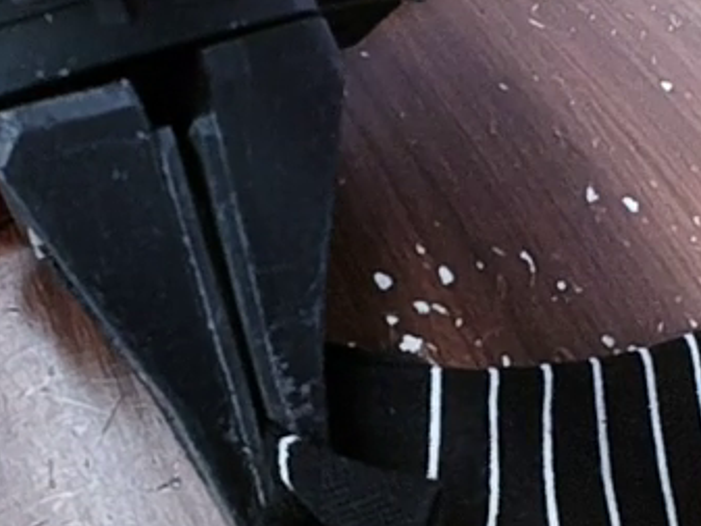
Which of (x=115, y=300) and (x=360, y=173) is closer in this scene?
(x=115, y=300)

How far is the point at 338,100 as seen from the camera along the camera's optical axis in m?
0.093

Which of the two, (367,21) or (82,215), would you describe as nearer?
(82,215)

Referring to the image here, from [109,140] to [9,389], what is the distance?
8.3 centimetres

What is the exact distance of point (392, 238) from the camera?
15.1 centimetres

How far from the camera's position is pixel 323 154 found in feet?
0.307

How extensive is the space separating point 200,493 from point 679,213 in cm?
12.2

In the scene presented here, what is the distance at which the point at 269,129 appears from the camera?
89 millimetres

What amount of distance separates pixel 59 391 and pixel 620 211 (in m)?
0.129

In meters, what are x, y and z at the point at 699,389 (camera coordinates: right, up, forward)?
(0.070, -0.025, 0.129)

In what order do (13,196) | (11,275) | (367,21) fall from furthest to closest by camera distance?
(11,275)
(367,21)
(13,196)

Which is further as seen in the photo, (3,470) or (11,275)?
(11,275)

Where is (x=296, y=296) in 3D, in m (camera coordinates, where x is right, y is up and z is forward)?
(-0.007, -0.005, 0.096)

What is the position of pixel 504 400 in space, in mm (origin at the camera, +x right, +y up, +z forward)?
(29, -25, 127)

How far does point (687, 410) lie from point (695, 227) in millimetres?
47

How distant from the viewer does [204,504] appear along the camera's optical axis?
12.6cm

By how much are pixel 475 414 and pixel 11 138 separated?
0.090m

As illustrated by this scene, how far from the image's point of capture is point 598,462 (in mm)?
123

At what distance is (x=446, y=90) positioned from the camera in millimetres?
170

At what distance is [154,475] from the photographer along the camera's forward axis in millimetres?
128

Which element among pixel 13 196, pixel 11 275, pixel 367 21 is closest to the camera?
pixel 13 196

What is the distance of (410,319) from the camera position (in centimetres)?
14.3

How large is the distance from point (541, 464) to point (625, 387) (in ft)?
0.076
